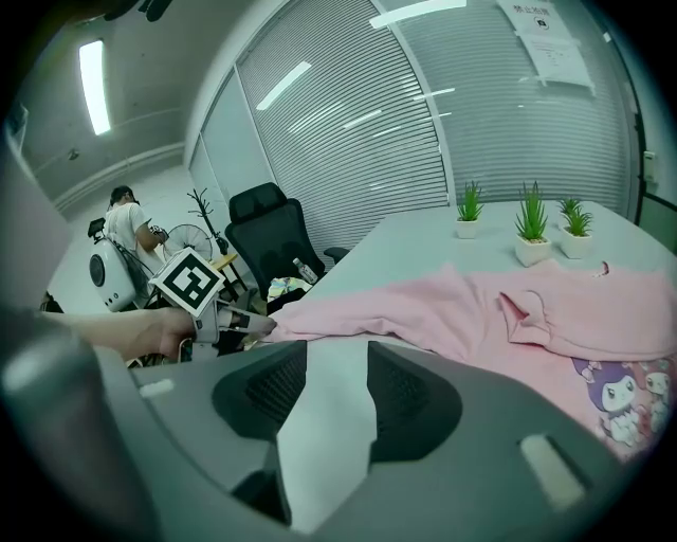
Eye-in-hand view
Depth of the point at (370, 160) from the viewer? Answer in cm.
71.3 cm.
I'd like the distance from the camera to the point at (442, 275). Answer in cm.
20.2 cm.
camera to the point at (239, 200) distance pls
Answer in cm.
82.3 cm.
